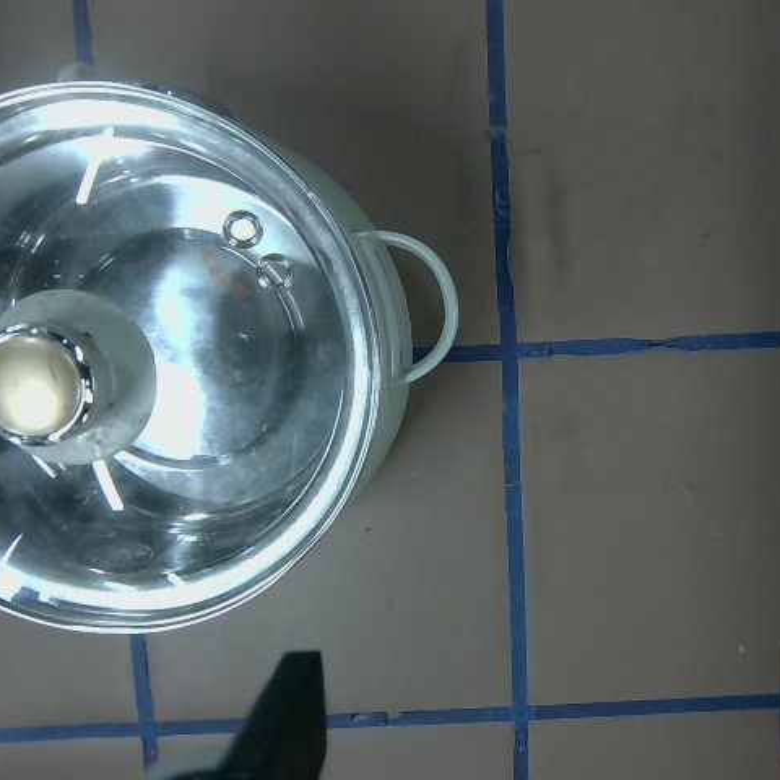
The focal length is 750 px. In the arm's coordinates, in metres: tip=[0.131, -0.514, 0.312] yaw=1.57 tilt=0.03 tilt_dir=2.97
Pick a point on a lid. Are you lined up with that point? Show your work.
Lid: pixel (176, 369)
Spot straight below the gripper: (511, 451)
Gap right in the image ~ -0.181 m
Gap up in the image ~ 0.056 m
Image right, in the arm's axes = (cos(yaw), sin(yaw)) = (cos(1.57), sin(1.57)) = (0.001, 1.000)
Image up, in the arm's axes = (-sin(yaw), cos(yaw)) = (-1.000, 0.001)
Move = gap right * image right + gap up * image up = -0.181 * (0.001, 1.000) + 0.056 * (-1.000, 0.001) = (-0.056, -0.181) m
Goal = tip + move = (0.131, -0.514) + (-0.056, -0.181) = (0.075, -0.695) m
Length of the move = sqrt((-0.056)**2 + (-0.181)**2) = 0.189 m
Lined up (within 0.02 m)? 0.189 >= 0.02, so no
